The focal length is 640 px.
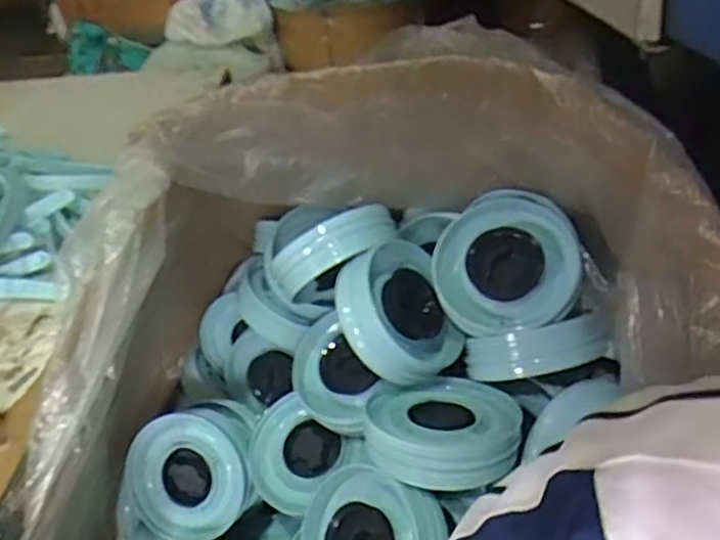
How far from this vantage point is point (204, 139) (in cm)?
59.5

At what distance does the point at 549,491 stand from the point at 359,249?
0.446 meters

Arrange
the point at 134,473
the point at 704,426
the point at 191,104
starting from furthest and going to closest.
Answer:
1. the point at 134,473
2. the point at 191,104
3. the point at 704,426

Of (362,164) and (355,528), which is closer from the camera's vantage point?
(355,528)

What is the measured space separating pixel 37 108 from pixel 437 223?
3.681ft

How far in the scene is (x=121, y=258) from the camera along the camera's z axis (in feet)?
1.752

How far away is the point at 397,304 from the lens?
630 millimetres

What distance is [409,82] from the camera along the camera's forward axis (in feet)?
1.910

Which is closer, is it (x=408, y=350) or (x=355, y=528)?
(x=355, y=528)

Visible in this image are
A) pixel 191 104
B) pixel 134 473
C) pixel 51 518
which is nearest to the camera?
pixel 51 518

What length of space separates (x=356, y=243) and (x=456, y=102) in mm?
165

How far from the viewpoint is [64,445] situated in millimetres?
518

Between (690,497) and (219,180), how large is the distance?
522mm

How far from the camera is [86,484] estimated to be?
615mm

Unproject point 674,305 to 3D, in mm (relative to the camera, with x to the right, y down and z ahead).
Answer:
(225, 25, 461)

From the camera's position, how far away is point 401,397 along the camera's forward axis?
0.609m

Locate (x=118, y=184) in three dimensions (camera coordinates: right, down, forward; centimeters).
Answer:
(-21.0, -7.4, 56.0)

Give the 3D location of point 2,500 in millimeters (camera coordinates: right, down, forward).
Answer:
(-262, 169, 472)

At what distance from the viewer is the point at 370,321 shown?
576mm

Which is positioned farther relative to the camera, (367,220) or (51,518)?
(367,220)

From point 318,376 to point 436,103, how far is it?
30.3 centimetres

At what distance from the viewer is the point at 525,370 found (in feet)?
1.891

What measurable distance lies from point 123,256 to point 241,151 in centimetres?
15.7
